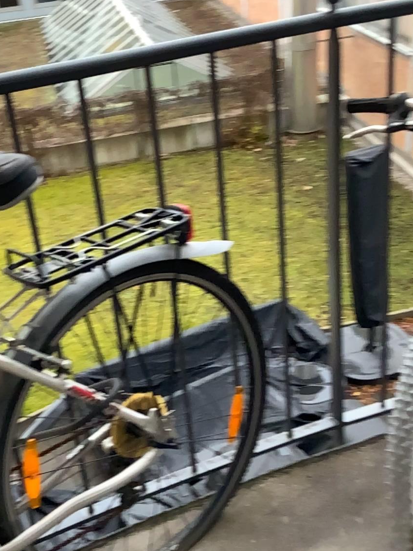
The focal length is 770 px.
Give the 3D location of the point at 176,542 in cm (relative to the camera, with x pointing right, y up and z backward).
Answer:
(-6, -57, -166)

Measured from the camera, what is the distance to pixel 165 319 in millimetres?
1517

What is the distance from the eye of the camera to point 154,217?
1411 mm

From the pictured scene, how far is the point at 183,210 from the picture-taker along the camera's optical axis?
1534mm

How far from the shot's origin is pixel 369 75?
154 centimetres

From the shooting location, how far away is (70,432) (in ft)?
4.74

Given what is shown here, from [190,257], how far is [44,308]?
322 mm

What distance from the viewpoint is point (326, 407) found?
6.13ft

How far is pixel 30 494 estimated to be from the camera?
4.55 feet

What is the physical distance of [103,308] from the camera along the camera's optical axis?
1395 mm

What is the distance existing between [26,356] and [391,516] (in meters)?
0.90

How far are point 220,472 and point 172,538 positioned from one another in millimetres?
189

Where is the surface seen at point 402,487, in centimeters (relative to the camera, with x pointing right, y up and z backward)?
(37, -40, -147)

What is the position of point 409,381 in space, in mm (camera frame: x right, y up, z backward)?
(351, -183, -1356)

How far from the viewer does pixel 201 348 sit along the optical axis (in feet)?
5.24

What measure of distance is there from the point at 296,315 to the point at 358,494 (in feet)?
1.39
